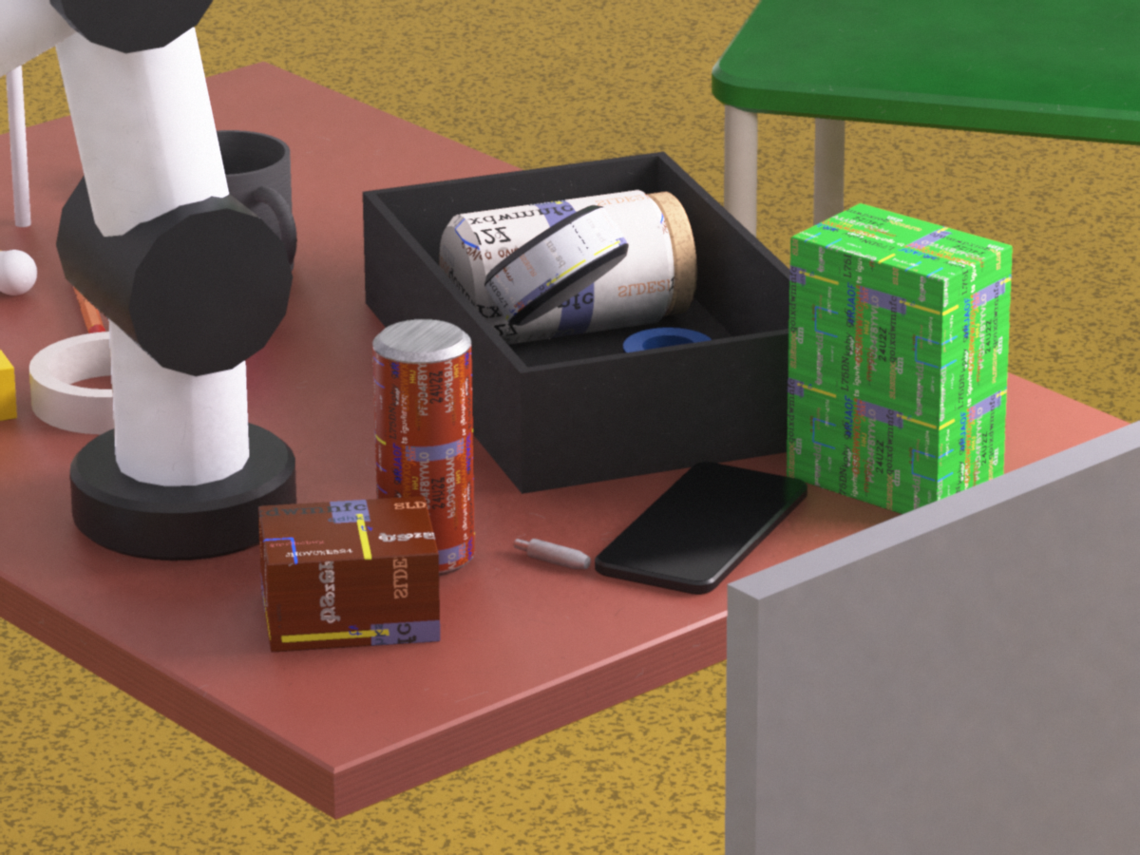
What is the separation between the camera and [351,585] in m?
2.319

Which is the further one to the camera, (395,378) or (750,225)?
(750,225)

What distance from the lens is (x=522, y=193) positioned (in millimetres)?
2765

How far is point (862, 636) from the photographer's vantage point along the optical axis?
194.6cm

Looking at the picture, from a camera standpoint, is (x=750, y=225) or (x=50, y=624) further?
(x=750, y=225)

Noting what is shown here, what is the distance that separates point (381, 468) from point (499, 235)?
0.984 ft

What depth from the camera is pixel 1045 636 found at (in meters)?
2.032

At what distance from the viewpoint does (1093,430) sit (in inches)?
101.64

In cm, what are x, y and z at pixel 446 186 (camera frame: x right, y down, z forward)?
(-7.7, -15.0, 274.5)

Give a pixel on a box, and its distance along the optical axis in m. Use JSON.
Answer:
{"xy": [897, 358], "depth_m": 2.443}

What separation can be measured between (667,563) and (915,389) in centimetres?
17.2

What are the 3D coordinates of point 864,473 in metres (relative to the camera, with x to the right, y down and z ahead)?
(0.166, 0.026, 2.487)

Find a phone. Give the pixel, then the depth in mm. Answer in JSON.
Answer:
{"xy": [701, 528], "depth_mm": 2445}

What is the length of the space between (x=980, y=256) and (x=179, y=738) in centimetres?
133.8

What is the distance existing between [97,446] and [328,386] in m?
0.206

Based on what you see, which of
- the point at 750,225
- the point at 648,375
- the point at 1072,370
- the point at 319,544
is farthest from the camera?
the point at 1072,370

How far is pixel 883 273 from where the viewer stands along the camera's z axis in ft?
7.970

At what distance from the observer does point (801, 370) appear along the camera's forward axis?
2491 mm

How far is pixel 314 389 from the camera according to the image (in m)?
2.642
